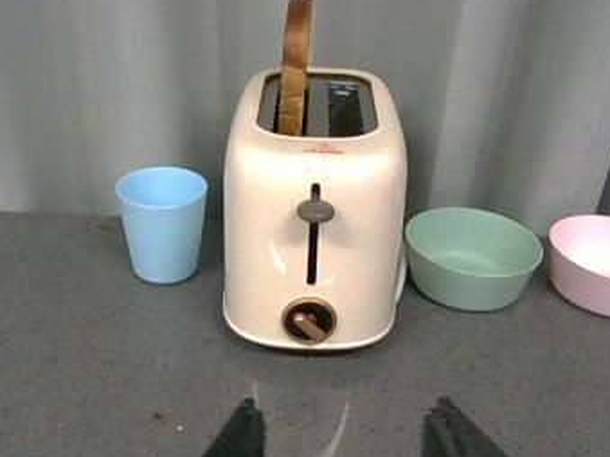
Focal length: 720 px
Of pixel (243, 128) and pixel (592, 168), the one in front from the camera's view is pixel (243, 128).
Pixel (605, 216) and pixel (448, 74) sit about 21.0 centimetres from each other.
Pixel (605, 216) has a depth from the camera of 70.8 centimetres.
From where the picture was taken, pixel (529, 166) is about 72.3 centimetres away.
